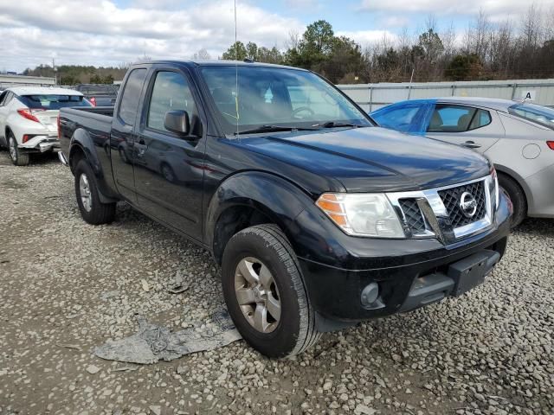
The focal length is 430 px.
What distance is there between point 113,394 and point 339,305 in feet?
4.40

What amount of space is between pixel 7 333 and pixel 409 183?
279 cm

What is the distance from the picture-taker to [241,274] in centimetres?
264

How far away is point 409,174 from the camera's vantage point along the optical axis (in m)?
2.30

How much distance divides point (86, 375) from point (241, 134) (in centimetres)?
177

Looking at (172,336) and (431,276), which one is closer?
(431,276)

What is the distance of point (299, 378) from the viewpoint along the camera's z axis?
2.50 meters

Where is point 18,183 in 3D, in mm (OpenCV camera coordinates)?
(-4567, -421, 7590)

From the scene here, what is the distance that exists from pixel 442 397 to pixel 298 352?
822mm

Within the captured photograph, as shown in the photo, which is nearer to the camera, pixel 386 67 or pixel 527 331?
pixel 527 331

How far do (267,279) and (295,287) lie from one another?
0.24m

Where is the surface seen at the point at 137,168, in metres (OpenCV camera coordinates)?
(-1.22, -0.34, 3.76)

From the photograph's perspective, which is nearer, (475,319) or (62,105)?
(475,319)

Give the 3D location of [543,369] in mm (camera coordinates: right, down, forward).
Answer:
(1597, 974, 2576)

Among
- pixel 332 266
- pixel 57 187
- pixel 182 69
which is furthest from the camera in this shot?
pixel 57 187

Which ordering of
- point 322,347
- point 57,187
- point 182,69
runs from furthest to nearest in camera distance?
point 57,187 → point 182,69 → point 322,347

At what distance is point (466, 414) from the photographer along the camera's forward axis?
2230 mm

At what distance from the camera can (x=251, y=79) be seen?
3.41 meters

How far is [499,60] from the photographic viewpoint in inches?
1400

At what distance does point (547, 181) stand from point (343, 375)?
3466 millimetres

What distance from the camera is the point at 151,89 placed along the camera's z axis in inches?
148

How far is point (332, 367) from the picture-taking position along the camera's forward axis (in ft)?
8.55

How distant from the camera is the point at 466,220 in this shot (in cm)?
242
